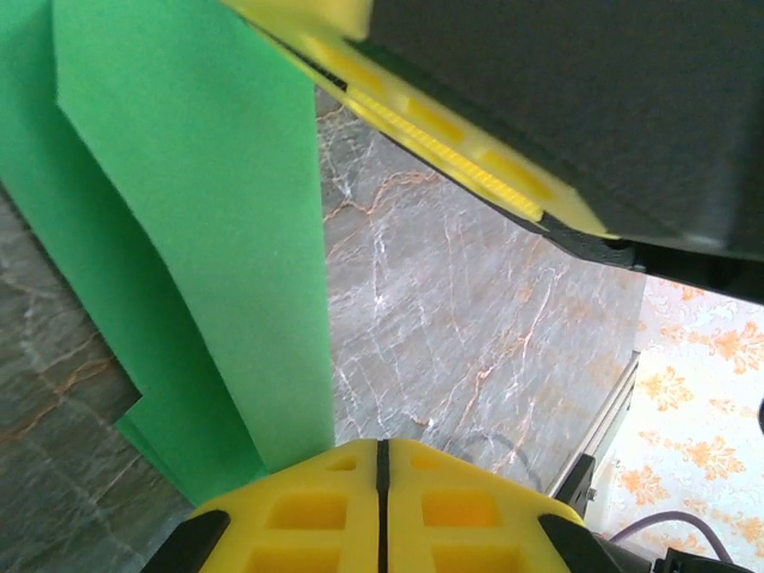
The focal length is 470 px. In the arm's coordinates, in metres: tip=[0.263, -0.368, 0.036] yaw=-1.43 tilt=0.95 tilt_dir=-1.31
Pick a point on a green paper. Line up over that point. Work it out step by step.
Green paper: at (192, 114)
Spot straight below the gripper: (317, 429)
Gap right in the picture ≈ -0.018 m
Gap up in the picture ≈ 0.066 m
Picture right, in the arm's axes = (cos(yaw), sin(yaw)) = (cos(-1.43), sin(-1.43)) = (0.140, -0.990)
Picture up, in the arm's axes = (-sin(yaw), cos(yaw)) = (0.990, 0.140)
Move = gap right × picture right + gap up × picture up = -0.018 × (0.140, -0.990) + 0.066 × (0.990, 0.140) = (0.063, 0.027) m
New position = tip + move = (0.263, -0.368) + (0.063, 0.027) = (0.326, -0.341) m
Length of the move = √(0.063² + 0.027²) = 0.069 m
Lined up to begin with (within 0.02 m)? 0.069 ≥ 0.02, so no
